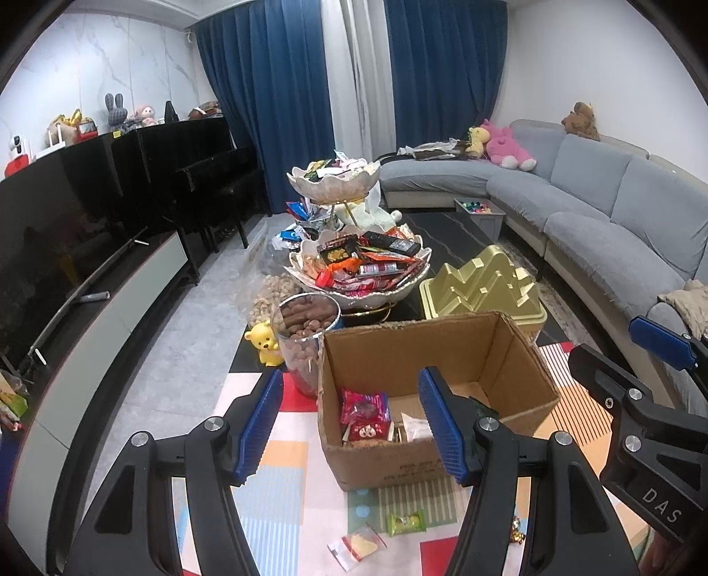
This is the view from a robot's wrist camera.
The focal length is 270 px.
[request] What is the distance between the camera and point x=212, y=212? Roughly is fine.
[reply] 174 cm
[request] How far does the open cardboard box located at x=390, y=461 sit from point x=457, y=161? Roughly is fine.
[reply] 209 cm
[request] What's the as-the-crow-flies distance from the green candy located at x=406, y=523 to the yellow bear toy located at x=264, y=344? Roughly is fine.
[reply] 35 cm
